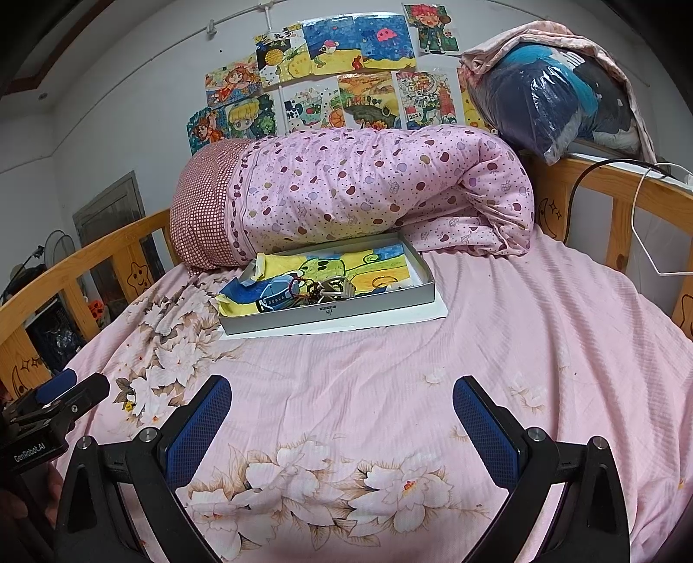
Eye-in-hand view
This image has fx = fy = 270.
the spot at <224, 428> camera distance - 24.2 cm.
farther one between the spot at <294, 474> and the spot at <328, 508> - The spot at <294, 474>.
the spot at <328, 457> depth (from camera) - 20.3 cm.
